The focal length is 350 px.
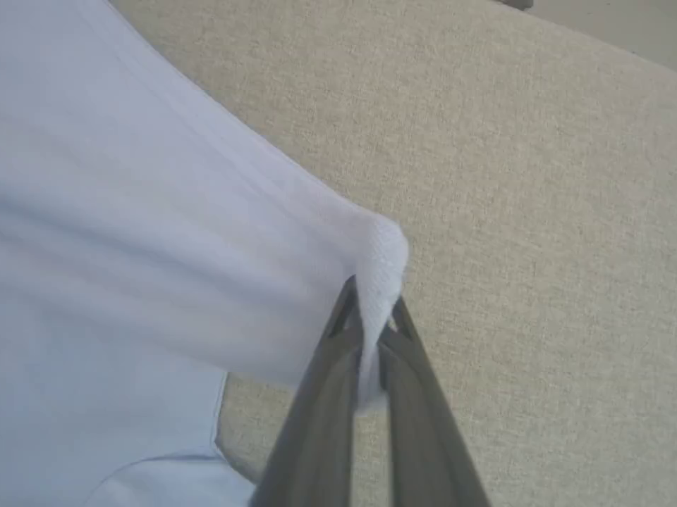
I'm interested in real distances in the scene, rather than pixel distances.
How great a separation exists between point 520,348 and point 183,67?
0.835 ft

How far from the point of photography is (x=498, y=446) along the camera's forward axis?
0.190 m

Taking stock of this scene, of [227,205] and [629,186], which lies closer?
[227,205]

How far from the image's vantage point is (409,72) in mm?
217

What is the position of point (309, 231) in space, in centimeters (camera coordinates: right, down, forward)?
(-1.5, -1.2, 18.9)

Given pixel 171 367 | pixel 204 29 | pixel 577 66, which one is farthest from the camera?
pixel 577 66

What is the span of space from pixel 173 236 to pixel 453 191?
157mm

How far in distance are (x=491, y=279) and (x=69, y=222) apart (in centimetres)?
23.1

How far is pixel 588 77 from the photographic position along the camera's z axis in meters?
0.233

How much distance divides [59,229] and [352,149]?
0.161 m

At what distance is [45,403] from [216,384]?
0.088 metres

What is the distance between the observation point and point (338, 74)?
0.694 ft

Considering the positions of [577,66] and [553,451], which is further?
[577,66]

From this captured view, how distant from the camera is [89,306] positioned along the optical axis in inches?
7.29

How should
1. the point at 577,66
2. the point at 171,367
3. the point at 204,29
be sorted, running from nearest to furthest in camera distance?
1. the point at 171,367
2. the point at 204,29
3. the point at 577,66

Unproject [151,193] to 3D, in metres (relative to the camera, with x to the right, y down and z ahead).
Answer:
(-0.098, -0.032, 0.187)

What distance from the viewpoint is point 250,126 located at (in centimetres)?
19.8

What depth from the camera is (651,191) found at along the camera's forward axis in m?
0.219

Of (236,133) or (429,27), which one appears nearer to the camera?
(236,133)

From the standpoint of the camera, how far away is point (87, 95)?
19.4cm

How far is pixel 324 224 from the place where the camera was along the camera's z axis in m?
0.188

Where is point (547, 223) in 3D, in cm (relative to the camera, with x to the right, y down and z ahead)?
(12.9, -1.8, 20.6)

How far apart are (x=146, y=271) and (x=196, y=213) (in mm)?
39
